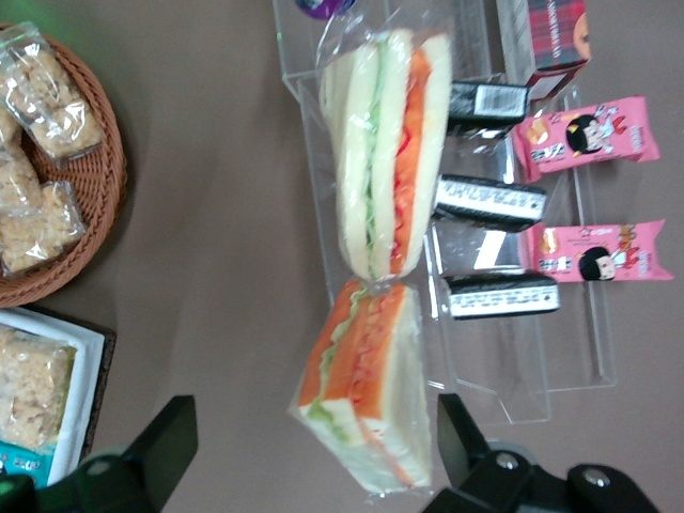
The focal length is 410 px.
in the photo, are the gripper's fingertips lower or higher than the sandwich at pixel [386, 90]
Lower
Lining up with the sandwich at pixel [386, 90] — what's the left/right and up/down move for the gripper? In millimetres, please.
Right: 28 millimetres; up: 125 millimetres
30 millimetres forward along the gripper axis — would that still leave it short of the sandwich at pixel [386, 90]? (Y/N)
Y
